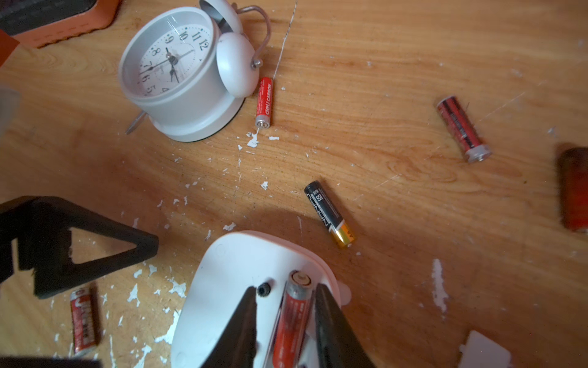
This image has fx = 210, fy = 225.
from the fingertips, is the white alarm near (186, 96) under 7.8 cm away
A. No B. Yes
A
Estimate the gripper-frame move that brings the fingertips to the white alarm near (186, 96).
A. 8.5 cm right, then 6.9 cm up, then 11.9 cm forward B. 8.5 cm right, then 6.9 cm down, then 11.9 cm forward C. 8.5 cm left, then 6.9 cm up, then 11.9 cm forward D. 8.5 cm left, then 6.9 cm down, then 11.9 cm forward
C
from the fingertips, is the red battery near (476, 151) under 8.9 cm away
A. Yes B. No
B
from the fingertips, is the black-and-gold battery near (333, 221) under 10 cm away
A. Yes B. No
A
